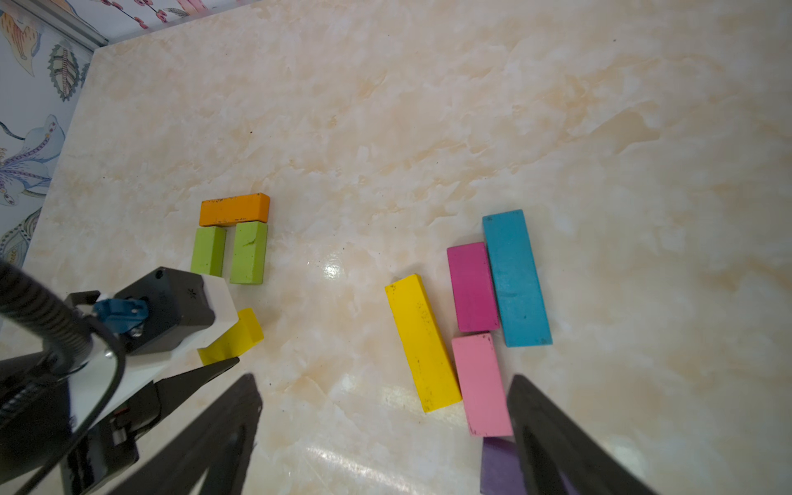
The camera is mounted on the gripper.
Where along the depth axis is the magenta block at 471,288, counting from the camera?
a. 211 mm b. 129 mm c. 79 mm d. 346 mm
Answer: a.
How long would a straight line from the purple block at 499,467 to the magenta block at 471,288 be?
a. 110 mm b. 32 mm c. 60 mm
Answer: a.
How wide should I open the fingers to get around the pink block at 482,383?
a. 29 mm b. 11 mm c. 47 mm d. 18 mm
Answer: a.
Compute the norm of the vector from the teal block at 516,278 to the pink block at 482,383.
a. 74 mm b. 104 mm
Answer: a.
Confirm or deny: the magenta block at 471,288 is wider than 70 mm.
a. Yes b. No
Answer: b.
